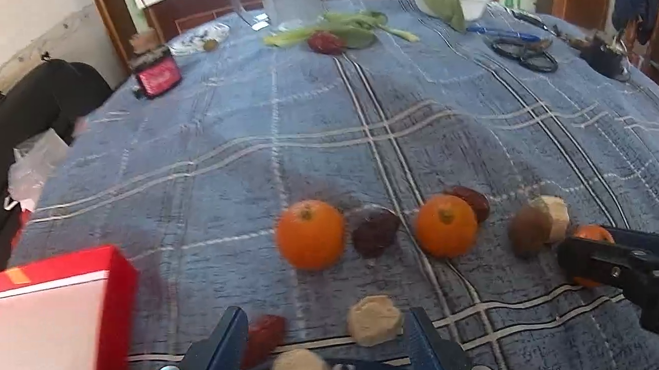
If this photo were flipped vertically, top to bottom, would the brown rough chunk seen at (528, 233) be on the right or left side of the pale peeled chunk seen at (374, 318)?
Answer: Right.
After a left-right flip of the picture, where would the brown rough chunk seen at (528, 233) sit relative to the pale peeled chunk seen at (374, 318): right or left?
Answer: Left.
